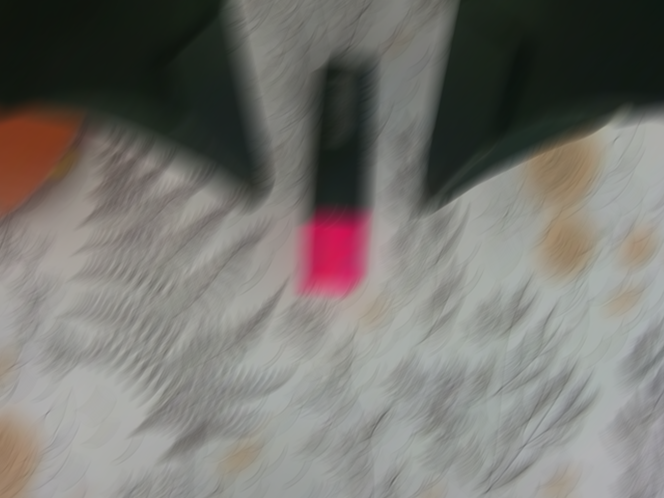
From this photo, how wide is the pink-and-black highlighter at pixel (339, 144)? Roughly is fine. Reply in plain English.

I'd put it at 3 cm.

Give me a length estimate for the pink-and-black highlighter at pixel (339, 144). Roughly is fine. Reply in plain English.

I'd guess 10 cm.

